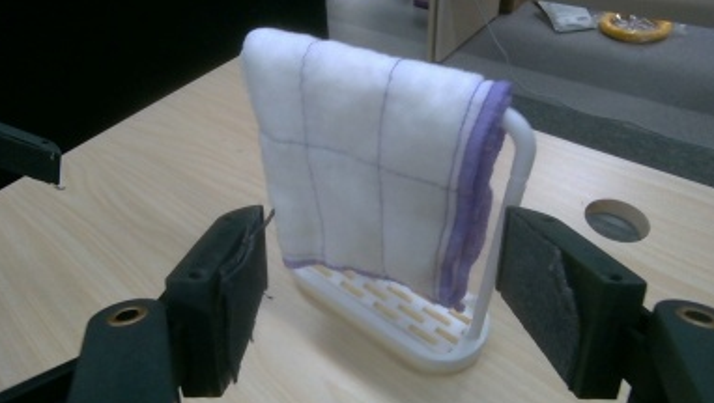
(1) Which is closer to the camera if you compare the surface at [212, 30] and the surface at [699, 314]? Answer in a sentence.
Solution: The surface at [212, 30] and the surface at [699, 314] differ in depth, and the closer of them is the surface at [699, 314].
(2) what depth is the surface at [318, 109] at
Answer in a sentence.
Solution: The surface at [318, 109] appears at a camera distance of 18.9 centimeters.
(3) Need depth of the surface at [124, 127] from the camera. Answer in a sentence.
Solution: Measured from the camera, the surface at [124, 127] is 51.1 centimeters away.
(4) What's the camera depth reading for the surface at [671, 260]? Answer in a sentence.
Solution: Seen from the camera, the surface at [671, 260] lies at a depth of 32.3 centimeters.
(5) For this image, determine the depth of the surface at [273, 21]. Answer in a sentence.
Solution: The distance between the camera and the surface at [273, 21] comes out to 138.2 centimeters.
